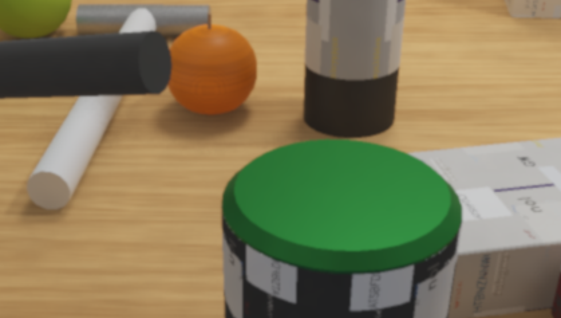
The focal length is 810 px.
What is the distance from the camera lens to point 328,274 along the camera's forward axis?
0.737 ft

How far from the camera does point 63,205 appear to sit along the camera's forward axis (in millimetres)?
440

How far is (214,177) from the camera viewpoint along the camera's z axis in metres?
0.476

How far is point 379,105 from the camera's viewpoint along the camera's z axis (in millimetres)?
515

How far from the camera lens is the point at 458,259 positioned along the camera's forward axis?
0.351 metres
